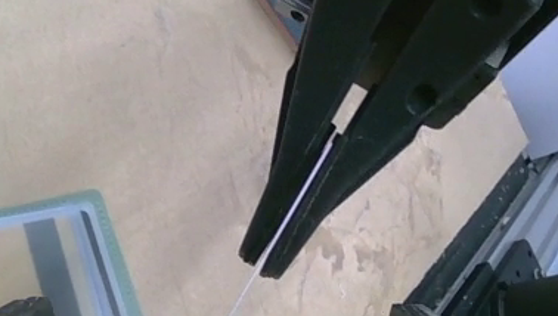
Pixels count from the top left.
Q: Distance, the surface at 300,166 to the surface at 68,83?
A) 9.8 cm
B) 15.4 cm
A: B
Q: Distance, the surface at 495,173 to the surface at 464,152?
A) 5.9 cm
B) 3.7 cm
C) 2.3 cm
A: A
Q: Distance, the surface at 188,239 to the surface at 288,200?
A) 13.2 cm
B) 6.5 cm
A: A
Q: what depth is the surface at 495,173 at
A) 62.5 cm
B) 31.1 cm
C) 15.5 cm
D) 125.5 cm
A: A
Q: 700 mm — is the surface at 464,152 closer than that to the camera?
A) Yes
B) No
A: A
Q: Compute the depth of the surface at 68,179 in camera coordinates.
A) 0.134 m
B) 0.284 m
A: B
